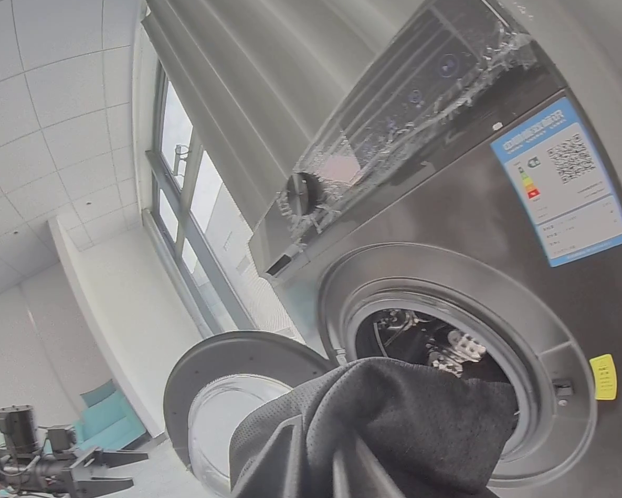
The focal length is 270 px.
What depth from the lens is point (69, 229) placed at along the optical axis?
2856mm

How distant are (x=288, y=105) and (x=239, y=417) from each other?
0.920m

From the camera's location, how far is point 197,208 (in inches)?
103.30

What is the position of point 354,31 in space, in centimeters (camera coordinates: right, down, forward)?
(12.5, -66.1, 70.6)

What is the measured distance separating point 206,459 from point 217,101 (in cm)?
131.8

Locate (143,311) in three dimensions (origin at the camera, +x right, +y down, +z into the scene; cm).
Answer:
(-230.4, 81.1, 332.8)

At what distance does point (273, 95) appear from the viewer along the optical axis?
90.4 cm

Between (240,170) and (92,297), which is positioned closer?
(240,170)

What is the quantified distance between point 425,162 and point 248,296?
257.6cm

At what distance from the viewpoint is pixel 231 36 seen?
0.923m

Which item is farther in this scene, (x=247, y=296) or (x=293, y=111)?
(x=247, y=296)

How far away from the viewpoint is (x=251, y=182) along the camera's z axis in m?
1.169

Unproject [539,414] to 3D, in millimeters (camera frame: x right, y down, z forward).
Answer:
(258, 180, 213)

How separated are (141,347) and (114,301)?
738 mm

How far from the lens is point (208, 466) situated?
46.2 centimetres

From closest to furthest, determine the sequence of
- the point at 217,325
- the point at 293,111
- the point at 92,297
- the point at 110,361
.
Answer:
the point at 293,111
the point at 110,361
the point at 92,297
the point at 217,325

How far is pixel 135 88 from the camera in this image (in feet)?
6.617

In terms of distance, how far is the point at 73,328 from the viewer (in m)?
2.511

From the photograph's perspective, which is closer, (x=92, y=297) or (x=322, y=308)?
(x=322, y=308)

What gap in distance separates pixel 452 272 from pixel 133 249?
14.163 feet

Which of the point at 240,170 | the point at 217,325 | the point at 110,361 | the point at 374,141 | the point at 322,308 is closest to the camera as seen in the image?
the point at 374,141

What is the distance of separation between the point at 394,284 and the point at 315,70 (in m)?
0.745

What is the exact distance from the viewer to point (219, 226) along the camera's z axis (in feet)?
8.090
